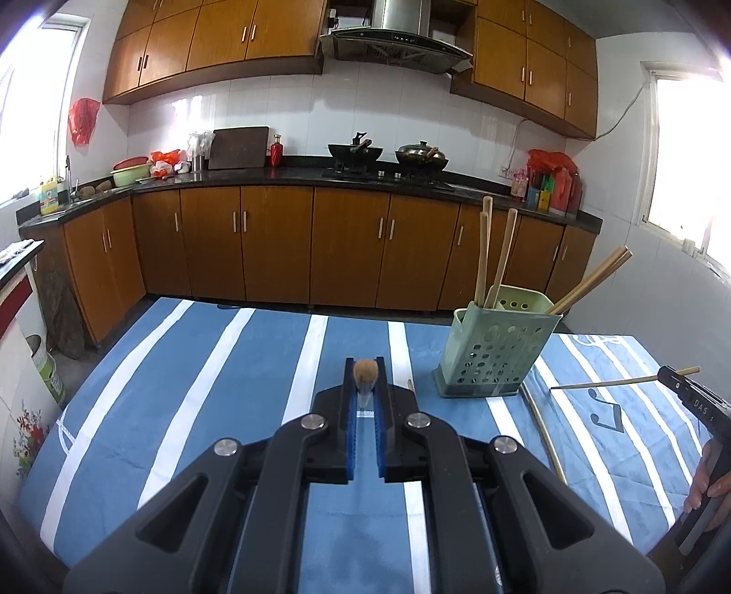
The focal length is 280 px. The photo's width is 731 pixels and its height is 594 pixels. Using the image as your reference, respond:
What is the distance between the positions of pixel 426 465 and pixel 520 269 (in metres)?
1.83

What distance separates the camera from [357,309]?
5.588 ft

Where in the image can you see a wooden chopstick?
[366,370]

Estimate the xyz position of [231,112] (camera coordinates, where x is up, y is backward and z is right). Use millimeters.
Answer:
(1311, -1494, -938)

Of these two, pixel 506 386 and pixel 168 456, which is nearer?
pixel 168 456

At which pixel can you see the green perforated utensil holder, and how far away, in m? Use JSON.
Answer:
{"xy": [495, 347], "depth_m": 0.312}

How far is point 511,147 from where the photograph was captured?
173.0 centimetres

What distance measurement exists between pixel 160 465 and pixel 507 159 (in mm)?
2407

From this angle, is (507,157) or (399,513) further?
(507,157)

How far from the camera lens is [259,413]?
0.967ft

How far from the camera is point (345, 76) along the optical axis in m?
1.46

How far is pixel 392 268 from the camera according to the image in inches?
60.88

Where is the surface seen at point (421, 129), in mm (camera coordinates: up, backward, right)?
(1173, -1669, 391)

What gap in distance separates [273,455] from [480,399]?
1.187ft

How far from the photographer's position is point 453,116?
63.94 inches

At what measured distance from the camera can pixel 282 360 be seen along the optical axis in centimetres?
38.1

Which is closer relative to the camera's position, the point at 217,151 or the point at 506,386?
the point at 506,386

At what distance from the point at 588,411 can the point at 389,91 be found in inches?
78.98

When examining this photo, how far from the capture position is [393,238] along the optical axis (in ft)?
4.80
